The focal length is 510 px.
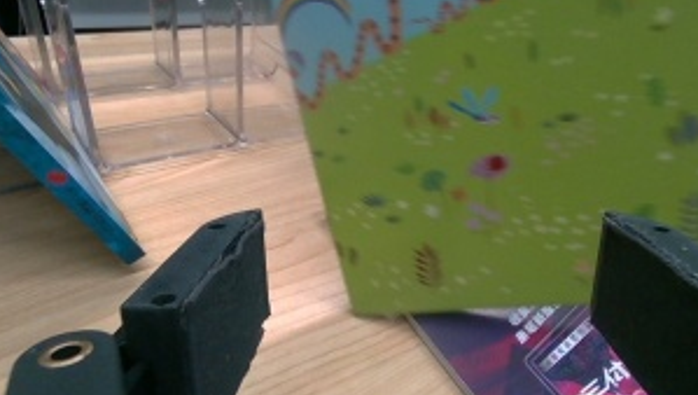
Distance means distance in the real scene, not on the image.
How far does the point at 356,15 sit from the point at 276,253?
11.3 centimetres

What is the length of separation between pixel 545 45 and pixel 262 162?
18.3cm

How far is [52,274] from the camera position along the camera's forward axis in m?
0.214

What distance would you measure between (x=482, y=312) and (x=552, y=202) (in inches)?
2.10

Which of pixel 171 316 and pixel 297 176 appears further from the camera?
pixel 297 176

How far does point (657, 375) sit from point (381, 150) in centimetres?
13.4

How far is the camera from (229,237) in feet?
0.284

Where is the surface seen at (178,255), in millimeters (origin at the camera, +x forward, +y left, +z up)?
(80, 26, -9)

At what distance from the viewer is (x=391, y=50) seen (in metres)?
0.189

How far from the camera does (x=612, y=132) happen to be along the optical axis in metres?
0.175

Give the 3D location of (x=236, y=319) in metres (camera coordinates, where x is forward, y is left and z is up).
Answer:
(0.084, 0.018, -0.020)

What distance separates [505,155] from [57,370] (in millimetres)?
162

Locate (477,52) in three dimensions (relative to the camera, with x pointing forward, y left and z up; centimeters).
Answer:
(18.0, -4.6, 5.2)

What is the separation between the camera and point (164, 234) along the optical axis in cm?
24.2

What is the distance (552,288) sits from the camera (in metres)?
0.193

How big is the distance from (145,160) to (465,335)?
201 millimetres

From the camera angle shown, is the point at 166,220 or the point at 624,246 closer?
the point at 624,246

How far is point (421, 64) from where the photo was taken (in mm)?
187

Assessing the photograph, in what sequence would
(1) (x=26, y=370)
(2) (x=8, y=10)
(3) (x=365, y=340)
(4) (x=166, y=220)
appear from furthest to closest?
(2) (x=8, y=10)
(4) (x=166, y=220)
(3) (x=365, y=340)
(1) (x=26, y=370)

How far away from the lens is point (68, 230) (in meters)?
0.239

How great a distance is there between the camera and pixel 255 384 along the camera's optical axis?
17.9cm

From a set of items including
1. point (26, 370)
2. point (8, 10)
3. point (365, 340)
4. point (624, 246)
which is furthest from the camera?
point (8, 10)

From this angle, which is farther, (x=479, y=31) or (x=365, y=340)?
(x=365, y=340)
